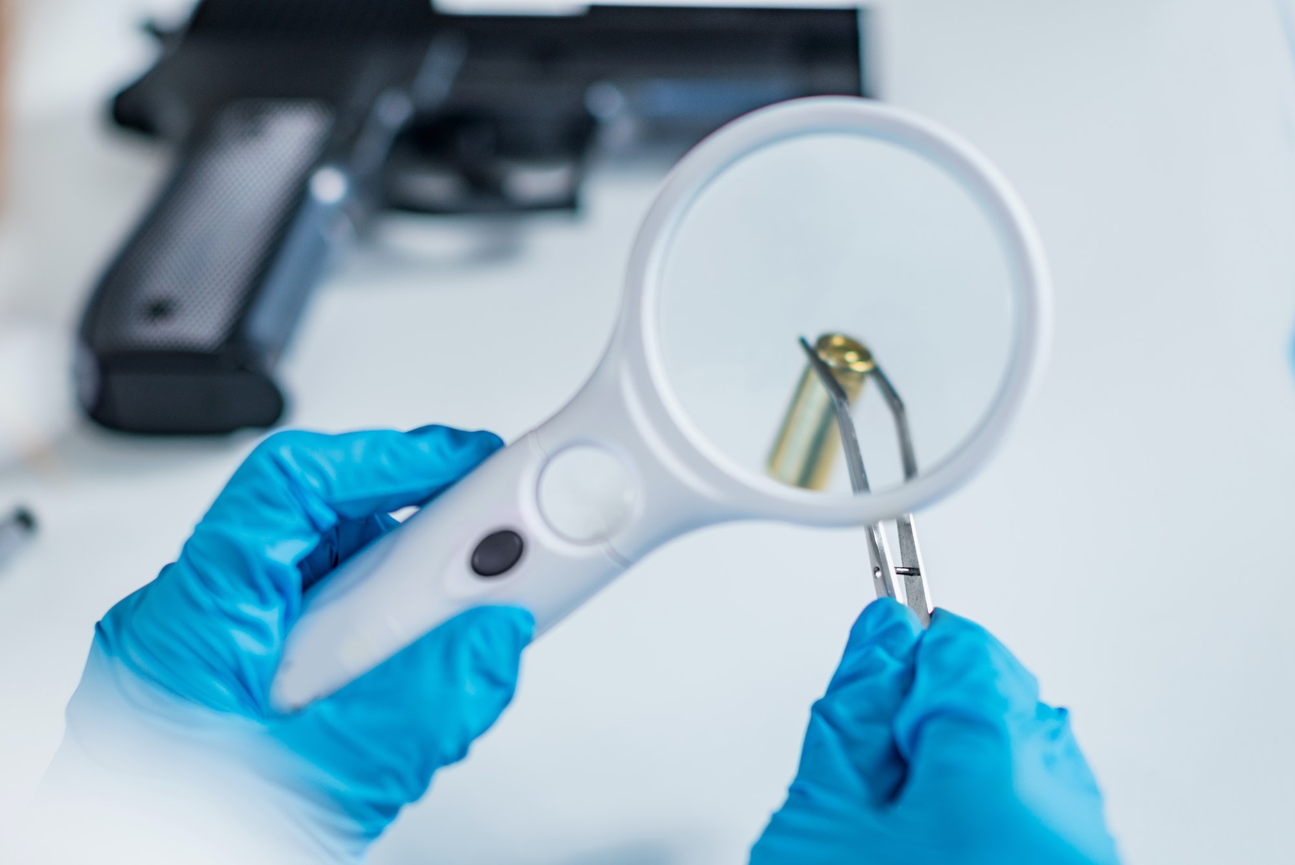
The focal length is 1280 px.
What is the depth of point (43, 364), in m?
0.376
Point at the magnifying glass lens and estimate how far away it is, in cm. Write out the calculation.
Location: (835, 294)
Opposite edges: (667, 369), (1003, 250)
Span in pixels = sqrt((1003 - 667)**2 + (369 - 250)**2) = 356 px
True span ~ 6.4 cm
Depth = focal length * true span / span in pixels = 1280 * 6.4 / 356 = 23.0 cm
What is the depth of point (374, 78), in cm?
39.5
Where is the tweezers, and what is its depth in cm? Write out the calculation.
Location: (875, 534)
Opposite edges: (803, 337), (922, 624)
Span in pixels = sqrt((922 - 803)**2 + (624 - 337)**2) = 311 px
True span ~ 6.1 cm
Depth = focal length * true span / span in pixels = 1280 * 6.1 / 311 = 25.1 cm
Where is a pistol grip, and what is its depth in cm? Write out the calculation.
Location: (213, 276)
Opposite edges: (133, 431), (307, 100)
Span in pixels = sqrt((307 - 133)**2 + (431 - 100)**2) = 374 px
True span ~ 10.0 cm
Depth = focal length * true span / span in pixels = 1280 * 10.0 / 374 = 34.2 cm
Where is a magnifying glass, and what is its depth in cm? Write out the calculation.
Location: (738, 382)
Opposite edges: (272, 693), (1010, 194)
Span in pixels = sqrt((1010 - 272)**2 + (693 - 194)**2) = 891 px
True span ~ 15.8 cm
Depth = focal length * true span / span in pixels = 1280 * 15.8 / 891 = 22.7 cm
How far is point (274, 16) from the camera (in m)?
0.410
